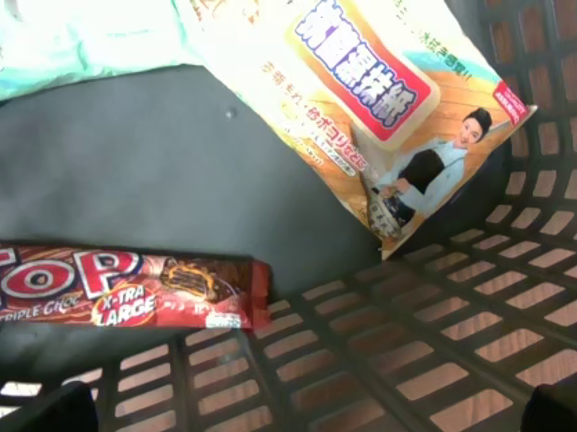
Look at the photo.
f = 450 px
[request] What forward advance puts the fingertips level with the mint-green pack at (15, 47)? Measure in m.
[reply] 0.159 m.
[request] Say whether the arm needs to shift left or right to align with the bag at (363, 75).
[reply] Right.
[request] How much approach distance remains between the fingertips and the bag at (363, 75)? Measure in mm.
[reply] 203 mm.
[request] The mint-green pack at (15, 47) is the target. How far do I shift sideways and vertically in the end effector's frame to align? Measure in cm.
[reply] Left 13.7 cm / up 6.5 cm.
